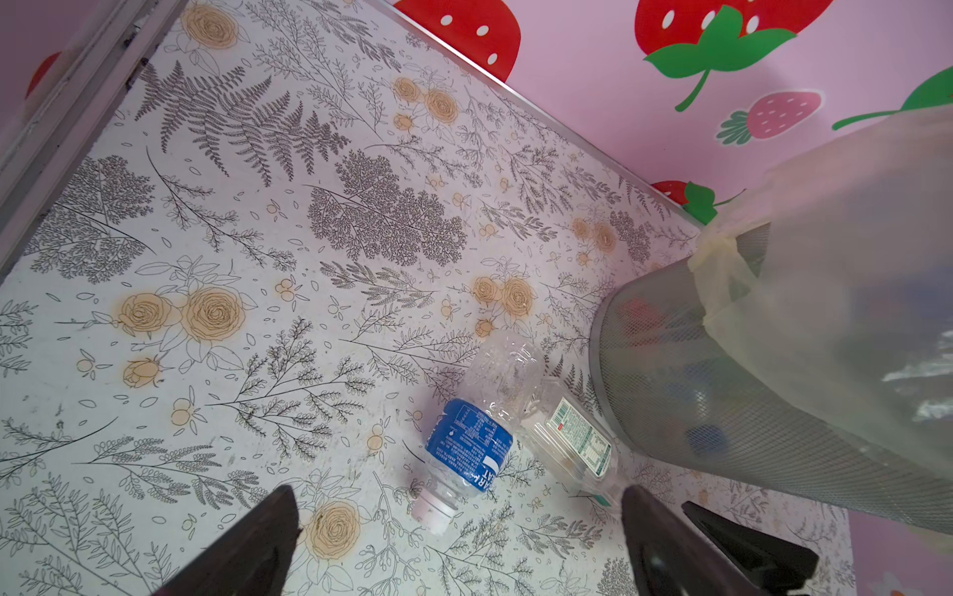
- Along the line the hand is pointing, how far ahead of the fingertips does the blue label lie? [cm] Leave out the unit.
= 12.6
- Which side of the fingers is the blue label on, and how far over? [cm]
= right 0.9
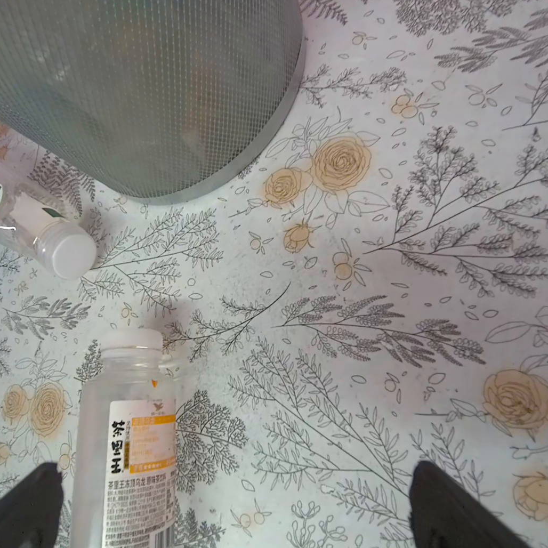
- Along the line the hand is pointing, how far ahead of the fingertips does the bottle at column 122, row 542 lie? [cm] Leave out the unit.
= 4.7
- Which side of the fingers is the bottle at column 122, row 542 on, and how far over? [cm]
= left 5.6
